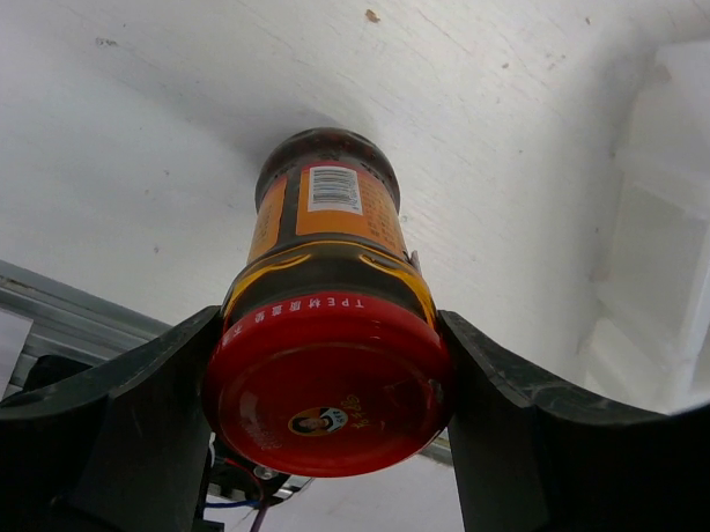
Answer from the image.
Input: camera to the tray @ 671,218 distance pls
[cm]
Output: 22.2
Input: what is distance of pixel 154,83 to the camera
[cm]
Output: 20.8
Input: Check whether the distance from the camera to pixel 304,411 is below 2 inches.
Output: no
